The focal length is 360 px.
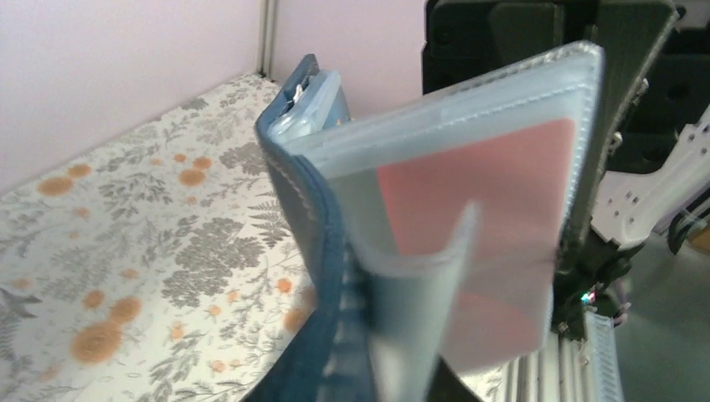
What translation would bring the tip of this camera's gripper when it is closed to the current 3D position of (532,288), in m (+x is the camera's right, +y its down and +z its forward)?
(0.049, -0.009, 0.008)

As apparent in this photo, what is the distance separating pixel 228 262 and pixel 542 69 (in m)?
0.488

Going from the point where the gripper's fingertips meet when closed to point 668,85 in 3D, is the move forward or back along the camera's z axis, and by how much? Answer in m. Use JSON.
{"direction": "forward", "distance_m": 0.025}

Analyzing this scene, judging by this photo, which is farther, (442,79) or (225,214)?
(225,214)

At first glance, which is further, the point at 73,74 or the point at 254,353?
the point at 73,74

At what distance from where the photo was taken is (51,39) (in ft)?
1.515

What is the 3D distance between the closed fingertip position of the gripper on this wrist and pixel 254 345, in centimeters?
37.6

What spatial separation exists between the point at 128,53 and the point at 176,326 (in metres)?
0.437

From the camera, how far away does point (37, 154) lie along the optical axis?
509 mm

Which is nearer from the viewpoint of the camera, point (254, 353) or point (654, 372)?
point (254, 353)

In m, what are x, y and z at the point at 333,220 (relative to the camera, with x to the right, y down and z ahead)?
(-0.004, 0.004, 0.071)

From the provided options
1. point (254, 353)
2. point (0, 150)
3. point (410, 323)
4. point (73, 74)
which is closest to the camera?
point (410, 323)

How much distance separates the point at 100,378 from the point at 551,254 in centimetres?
44.4

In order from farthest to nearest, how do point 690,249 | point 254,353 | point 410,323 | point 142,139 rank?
point 690,249 → point 142,139 → point 254,353 → point 410,323

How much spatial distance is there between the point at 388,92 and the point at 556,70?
817 mm

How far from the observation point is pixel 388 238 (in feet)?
0.311

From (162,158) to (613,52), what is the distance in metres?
0.645

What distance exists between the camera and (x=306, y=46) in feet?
2.847

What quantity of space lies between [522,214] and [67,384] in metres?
0.457

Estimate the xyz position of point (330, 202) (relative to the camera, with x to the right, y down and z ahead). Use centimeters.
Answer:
(-0.5, 0.0, 7.4)

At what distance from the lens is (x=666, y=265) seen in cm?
71.4

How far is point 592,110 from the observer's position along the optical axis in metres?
0.073

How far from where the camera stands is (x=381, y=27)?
778 millimetres

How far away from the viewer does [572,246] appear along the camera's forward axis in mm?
89

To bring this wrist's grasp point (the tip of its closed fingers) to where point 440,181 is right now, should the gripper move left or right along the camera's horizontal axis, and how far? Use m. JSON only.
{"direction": "right", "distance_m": 0.017}

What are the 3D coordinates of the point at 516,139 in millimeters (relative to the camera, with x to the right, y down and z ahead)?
(33, -12, 74)

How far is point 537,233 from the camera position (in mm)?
88
